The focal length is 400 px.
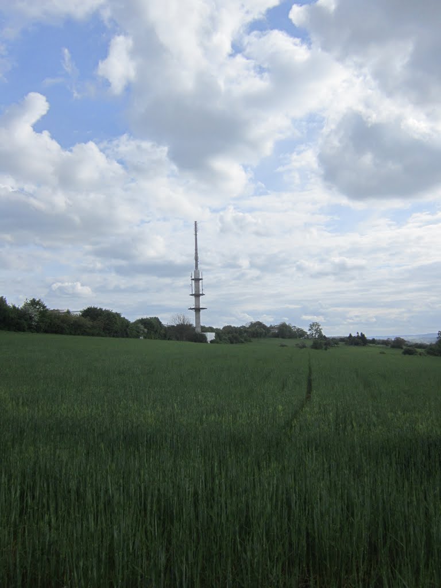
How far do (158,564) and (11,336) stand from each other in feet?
195

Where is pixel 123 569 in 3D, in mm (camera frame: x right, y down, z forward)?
(-711, 2011, 2953)

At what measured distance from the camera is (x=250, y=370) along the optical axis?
23359mm

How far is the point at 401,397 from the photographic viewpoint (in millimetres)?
13273

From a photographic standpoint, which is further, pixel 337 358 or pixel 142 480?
pixel 337 358

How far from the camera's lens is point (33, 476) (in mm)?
4906

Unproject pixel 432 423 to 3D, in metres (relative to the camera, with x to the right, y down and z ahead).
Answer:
(4.49, 2.75, 8.58)

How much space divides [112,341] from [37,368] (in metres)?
45.9

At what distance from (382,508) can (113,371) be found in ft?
62.1

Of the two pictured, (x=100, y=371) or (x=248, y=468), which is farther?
(x=100, y=371)

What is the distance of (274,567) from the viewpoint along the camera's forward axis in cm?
308

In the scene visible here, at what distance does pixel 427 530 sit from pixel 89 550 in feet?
9.46

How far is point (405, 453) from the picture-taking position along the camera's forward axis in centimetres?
629

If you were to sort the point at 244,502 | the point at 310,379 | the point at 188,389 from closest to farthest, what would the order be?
the point at 244,502 → the point at 188,389 → the point at 310,379

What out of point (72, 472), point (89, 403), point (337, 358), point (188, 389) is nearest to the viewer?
point (72, 472)

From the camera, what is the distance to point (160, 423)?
819 centimetres

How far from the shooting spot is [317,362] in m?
34.1

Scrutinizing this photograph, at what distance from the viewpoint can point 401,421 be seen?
8695 mm

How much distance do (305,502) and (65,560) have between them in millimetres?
2307

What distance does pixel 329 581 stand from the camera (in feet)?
10.1

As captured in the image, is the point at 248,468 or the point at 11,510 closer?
the point at 11,510

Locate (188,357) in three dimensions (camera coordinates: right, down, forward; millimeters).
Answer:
(-3037, 6046, 38531)

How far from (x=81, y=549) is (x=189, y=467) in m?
1.93
